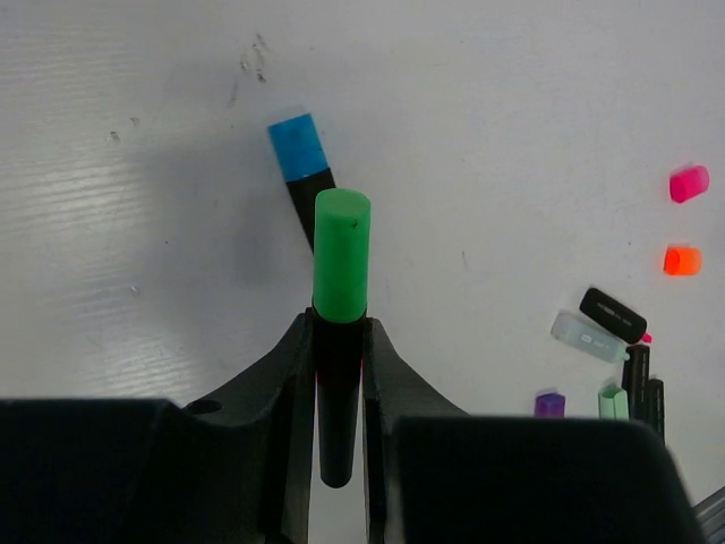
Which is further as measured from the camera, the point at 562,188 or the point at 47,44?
the point at 562,188

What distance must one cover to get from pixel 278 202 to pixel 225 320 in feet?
0.251

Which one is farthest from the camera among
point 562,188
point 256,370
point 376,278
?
point 562,188

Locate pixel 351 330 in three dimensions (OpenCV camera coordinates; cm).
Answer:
(-0.3, 1.7, 13.4)

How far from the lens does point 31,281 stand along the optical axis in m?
0.221

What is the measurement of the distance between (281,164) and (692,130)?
0.387 meters

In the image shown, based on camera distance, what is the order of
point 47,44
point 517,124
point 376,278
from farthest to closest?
point 517,124 → point 376,278 → point 47,44

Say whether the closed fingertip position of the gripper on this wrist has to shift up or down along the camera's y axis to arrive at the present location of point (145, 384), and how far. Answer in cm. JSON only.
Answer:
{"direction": "down", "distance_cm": 4.5}

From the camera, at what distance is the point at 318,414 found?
153mm

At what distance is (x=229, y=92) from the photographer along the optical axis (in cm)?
24.1

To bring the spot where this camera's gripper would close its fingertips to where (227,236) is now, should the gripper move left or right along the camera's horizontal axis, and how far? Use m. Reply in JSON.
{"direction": "left", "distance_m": 0.071}

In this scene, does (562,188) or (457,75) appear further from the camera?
(562,188)

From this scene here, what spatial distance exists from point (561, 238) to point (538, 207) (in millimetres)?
37

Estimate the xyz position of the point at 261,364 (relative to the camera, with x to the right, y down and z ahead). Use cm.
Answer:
(-2.2, 2.0, 10.0)

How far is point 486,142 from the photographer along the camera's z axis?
314mm

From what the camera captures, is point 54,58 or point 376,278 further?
point 376,278

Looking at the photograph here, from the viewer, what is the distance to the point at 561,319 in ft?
1.215

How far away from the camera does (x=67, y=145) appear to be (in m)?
0.216

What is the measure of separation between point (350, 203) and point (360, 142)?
16.7 centimetres

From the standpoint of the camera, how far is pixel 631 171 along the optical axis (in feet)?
1.246

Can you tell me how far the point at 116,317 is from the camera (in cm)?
23.9

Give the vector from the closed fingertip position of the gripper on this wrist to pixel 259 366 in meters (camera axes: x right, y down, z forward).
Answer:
(-0.017, 0.003, -0.050)

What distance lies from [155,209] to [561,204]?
0.296m

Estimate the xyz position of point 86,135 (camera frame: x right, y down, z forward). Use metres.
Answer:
(-0.137, -0.069, 0.219)

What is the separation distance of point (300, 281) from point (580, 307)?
252mm

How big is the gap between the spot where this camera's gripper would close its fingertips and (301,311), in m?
0.136

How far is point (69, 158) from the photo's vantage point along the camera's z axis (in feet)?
0.713
